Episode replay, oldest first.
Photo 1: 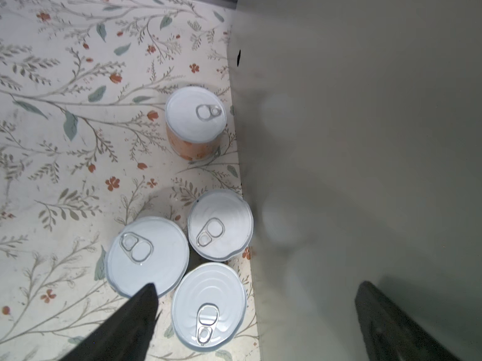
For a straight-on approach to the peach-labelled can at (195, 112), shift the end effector 7.5 cm to the left and 3.4 cm up.
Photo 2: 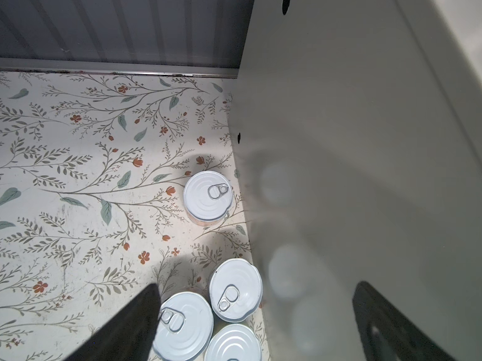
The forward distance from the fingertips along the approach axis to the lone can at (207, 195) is 21.6 cm.
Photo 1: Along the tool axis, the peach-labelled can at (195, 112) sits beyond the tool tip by 21.1 cm.
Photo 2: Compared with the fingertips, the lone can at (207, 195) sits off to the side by 7.2 cm to the left.
